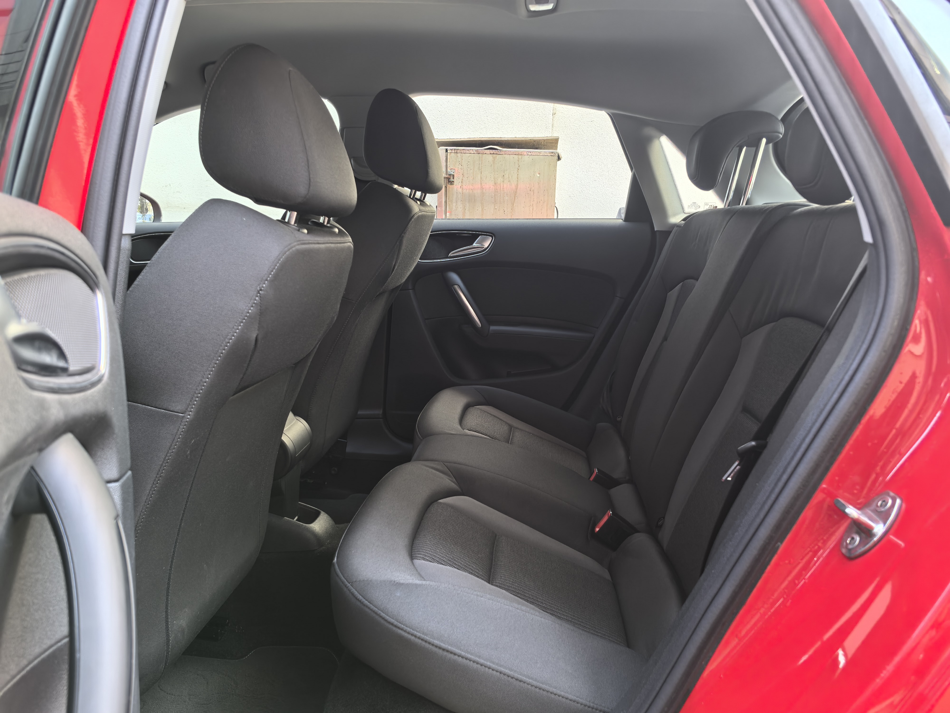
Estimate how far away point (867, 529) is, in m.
0.67
